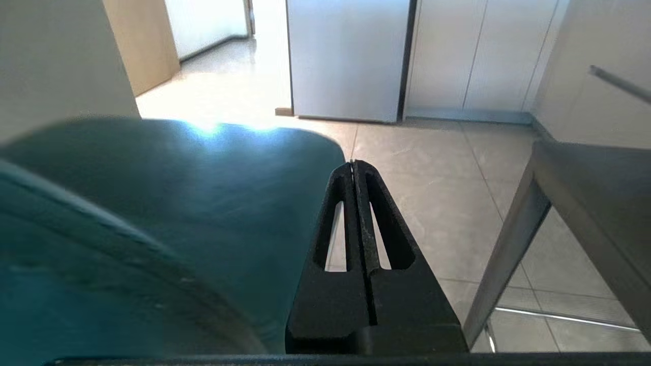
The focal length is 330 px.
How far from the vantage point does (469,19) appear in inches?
64.41

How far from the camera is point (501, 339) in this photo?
82.8 centimetres

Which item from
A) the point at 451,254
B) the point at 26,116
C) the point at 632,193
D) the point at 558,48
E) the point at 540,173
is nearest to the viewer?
the point at 632,193

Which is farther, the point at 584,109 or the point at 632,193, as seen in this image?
the point at 584,109

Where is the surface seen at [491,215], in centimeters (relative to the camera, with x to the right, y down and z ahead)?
(63.2, 12.2, 124.1)

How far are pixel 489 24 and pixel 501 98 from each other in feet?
1.373

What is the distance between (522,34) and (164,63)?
2461 mm

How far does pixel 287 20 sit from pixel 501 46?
1.124 m

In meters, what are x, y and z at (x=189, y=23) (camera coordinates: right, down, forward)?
(-1.268, -1.477, 2.995)

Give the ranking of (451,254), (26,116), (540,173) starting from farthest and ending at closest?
(451,254), (26,116), (540,173)

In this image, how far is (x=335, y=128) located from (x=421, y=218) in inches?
33.83

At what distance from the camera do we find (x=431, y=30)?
169.3 cm

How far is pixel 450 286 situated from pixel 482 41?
1.342 metres

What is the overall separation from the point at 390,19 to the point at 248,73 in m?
1.519

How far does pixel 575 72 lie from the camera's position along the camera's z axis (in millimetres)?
1450

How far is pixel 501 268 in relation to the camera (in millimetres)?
607

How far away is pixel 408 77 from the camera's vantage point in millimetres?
1782

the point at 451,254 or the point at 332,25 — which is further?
the point at 332,25

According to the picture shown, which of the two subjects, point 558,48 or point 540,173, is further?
point 558,48

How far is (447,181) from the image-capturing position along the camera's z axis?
4.707 feet

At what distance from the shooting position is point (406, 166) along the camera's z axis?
60.43 inches

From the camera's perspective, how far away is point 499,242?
59.5cm

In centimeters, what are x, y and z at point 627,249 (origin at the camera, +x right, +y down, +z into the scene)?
(28.2, 6.2, 30.2)
